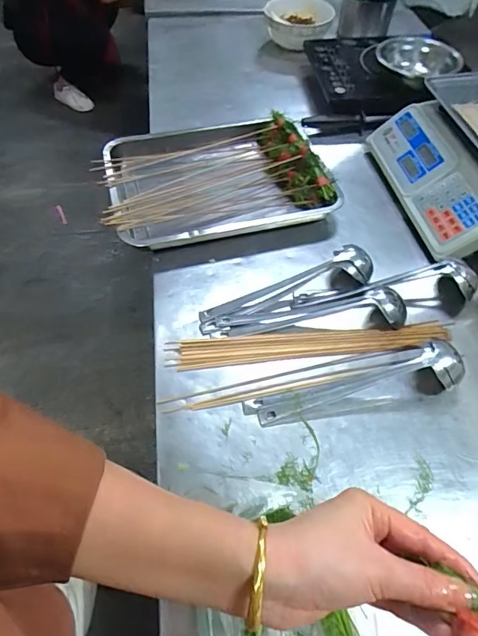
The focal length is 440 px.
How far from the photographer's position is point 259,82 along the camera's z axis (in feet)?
3.430

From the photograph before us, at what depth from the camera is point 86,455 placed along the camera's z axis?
29.2 centimetres

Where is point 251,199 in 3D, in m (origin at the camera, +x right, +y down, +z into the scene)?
(0.022, -0.216, 0.786)

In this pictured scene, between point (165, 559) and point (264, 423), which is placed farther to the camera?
point (264, 423)

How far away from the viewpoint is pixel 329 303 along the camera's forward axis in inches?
25.81

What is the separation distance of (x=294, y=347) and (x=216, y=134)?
1.558 feet

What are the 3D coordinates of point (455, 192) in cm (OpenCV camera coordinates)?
(35.5, -20.8, 72.1)

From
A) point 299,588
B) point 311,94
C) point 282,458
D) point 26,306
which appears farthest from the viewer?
point 26,306

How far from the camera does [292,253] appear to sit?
740mm

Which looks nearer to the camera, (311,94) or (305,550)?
(305,550)

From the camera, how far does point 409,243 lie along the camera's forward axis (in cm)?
77.7

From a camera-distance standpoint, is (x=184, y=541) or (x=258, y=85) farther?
(x=258, y=85)

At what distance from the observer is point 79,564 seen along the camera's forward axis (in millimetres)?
274

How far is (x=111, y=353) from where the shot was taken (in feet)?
4.851

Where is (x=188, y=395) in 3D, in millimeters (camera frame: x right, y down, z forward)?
(-68, 103, 585)

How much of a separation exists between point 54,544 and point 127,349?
1.239 m

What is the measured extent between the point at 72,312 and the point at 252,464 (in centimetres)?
124.1

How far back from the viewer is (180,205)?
740 mm

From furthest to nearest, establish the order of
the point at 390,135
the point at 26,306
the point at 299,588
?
the point at 26,306, the point at 390,135, the point at 299,588

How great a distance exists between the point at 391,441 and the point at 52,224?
168.5 cm

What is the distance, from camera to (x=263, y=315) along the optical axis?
65.6 centimetres

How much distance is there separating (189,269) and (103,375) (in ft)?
2.846

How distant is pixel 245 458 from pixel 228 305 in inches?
8.86
